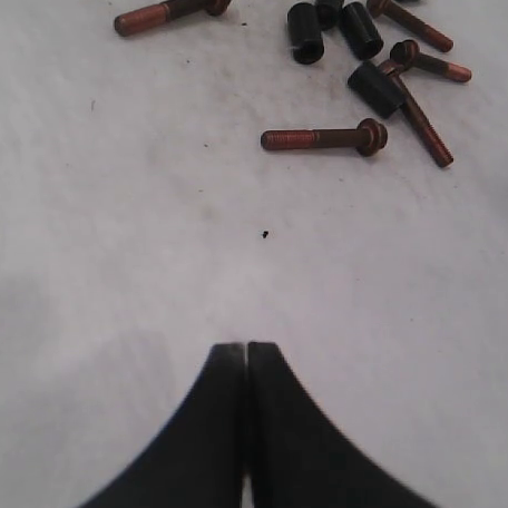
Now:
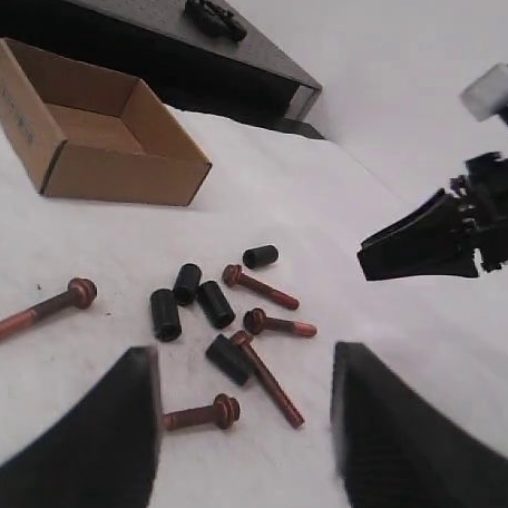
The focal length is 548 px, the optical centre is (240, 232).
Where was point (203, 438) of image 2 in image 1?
[344, 161]
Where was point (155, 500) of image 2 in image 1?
[297, 207]
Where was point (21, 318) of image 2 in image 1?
[154, 11]
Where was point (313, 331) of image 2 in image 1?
[467, 76]
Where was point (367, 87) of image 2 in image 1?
out of view
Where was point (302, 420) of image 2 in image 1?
[451, 159]
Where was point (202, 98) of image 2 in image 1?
out of view
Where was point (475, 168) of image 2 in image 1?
moved
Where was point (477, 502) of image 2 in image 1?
on the gripper
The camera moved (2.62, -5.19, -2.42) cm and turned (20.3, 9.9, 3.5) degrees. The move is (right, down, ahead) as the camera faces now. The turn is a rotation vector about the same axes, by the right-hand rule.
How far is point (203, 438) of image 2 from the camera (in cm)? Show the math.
In image 1: (344, 161)
Lens distortion: small
Without the rotation = (344, 161) rotated by (-20.3, -9.9, -3.5) degrees = (250, 354)
Parallax in y = 354 - 438 = -84 px
Pixels from centre = 354 - 232 = 122 px
Depth = (focal length × move down - pixels from centre × move ahead) / parallax = (548 × (-5.19) - 122 × (-2.42)) / (-84) = (-2844.12 - (-295.24)) / (-84) = -2548.88 / (-84) = 30.3 cm
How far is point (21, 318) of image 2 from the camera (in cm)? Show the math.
In image 1: (154, 11)
Lens distortion: small
Without the rotation = (154, 11) rotated by (-20.3, -9.9, -3.5) degrees = (55, 220)
Parallax in y = 220 - 318 = -98 px
Pixels from centre = 220 - 232 = -12 px
Depth = (focal length × move down - pixels from centre × move ahead) / parallax = (548 × (-5.19) - (-12) × (-2.42)) / (-98) = (-2844.12 - 29.04) / (-98) = -2873.16 / (-98) = 29.3 cm
